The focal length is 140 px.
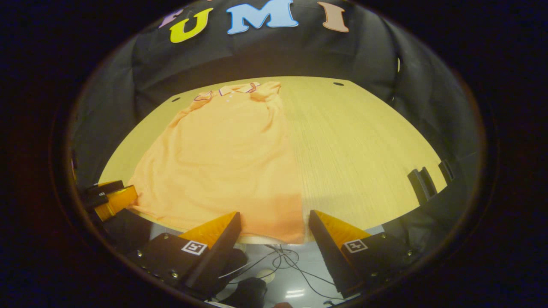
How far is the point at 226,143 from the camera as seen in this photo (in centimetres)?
24.2

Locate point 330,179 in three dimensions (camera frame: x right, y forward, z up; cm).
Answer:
(8.0, 18.0, -3.5)

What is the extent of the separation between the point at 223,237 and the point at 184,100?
66.6 centimetres

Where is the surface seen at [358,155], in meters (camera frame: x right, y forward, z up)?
(0.146, 0.206, 0.004)

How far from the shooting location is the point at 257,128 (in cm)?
26.6

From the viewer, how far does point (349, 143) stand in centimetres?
22.7

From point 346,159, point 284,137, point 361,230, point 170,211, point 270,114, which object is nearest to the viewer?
point 361,230

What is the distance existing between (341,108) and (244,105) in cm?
26.7

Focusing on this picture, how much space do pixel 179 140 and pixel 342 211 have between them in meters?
0.345

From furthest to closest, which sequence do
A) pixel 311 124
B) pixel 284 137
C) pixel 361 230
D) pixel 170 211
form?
pixel 311 124
pixel 284 137
pixel 170 211
pixel 361 230

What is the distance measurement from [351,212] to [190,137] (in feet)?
1.099

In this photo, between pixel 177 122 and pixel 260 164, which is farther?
pixel 177 122

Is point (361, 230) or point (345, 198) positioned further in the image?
point (345, 198)

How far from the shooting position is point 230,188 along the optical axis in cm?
17.7

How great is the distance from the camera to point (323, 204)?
15.5 centimetres

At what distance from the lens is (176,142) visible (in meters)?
0.251

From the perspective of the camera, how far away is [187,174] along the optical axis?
19.1 cm

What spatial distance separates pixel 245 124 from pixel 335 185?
0.219 metres

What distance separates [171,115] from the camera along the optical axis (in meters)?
0.377

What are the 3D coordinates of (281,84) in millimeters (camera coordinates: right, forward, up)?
(28, 488, 344)

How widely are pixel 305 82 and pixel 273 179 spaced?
526 millimetres

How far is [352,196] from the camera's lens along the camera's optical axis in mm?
157

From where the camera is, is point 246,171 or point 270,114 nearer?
point 246,171
